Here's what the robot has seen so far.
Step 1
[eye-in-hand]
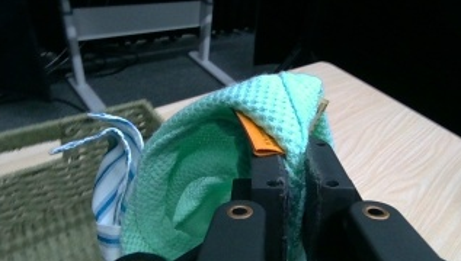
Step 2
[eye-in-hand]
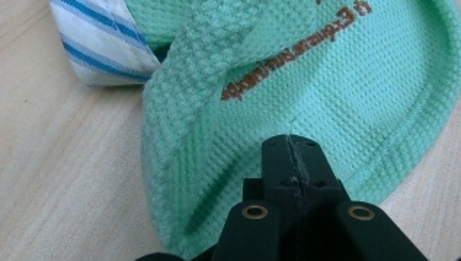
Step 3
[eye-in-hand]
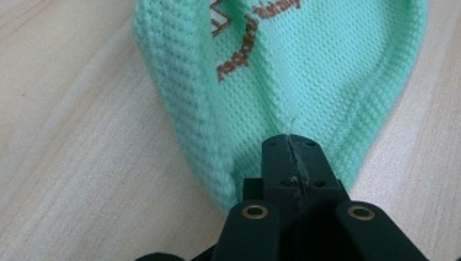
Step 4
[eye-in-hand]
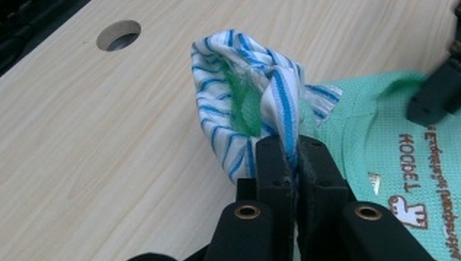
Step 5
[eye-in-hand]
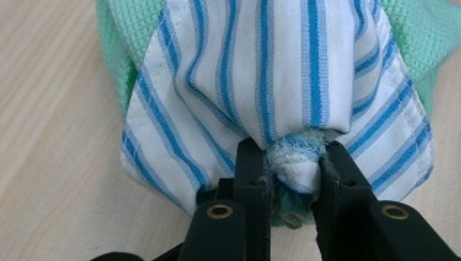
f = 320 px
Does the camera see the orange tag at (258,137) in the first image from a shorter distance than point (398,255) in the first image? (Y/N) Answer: N
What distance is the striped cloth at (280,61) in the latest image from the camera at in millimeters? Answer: 84 mm
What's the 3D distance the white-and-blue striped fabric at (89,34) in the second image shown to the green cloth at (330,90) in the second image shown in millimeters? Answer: 88 mm
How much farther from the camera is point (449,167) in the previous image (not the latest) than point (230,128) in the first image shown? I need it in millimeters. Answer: 66 mm
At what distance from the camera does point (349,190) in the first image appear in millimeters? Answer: 73 mm
